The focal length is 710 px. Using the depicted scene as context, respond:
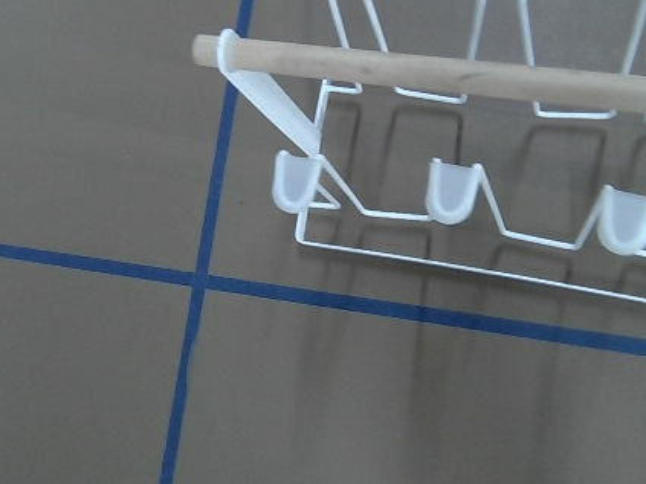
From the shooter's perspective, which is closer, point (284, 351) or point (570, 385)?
point (570, 385)

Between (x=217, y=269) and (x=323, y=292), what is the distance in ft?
0.25

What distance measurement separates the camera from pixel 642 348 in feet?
1.34

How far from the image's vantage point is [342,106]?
18.44 inches

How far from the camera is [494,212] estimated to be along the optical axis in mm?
432

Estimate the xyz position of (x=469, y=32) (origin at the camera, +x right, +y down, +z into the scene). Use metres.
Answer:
(0.095, -0.135, 0.454)

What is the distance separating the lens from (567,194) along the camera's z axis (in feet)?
1.40

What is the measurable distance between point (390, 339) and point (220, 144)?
0.18m

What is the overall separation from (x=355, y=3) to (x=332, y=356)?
0.24 m

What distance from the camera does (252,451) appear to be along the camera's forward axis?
1.511ft

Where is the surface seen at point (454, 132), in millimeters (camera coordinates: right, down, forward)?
(83, -70, 448)

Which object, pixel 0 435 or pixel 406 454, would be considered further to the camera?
pixel 0 435

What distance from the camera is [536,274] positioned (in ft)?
1.40

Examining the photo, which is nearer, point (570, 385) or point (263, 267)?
point (570, 385)

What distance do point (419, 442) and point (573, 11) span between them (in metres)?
0.28

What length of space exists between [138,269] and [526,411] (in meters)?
0.27

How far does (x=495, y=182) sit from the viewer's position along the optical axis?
1.437 feet

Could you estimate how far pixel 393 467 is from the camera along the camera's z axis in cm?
43.7

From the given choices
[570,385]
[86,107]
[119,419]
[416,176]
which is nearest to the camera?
[570,385]

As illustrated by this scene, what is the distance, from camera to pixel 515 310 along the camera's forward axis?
0.43 metres

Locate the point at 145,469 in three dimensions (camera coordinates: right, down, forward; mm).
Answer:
(-119, 153, 477)

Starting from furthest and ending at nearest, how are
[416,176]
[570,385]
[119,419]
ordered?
1. [119,419]
2. [416,176]
3. [570,385]

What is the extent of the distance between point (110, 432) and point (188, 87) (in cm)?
24.7
